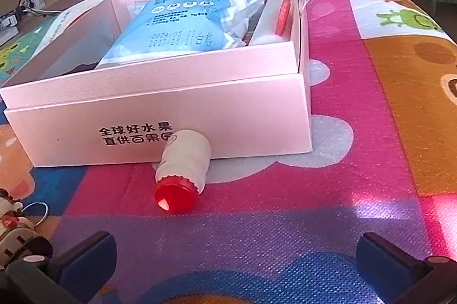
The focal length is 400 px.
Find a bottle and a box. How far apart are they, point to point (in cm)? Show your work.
Bottle: pixel (180, 176), depth ≈ 19.4 cm
Box: pixel (245, 97), depth ≈ 20.5 cm
Difference across the image ≈ 5.1 cm
Depth difference = 20.5 - 19.4 = 1.1 cm
Straight-line distance = √(difference across the image² + depth difference²) = √(5.1² + 1.1²) = 5.2 cm
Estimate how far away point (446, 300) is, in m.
0.068
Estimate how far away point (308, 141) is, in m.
0.216
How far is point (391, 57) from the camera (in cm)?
29.2
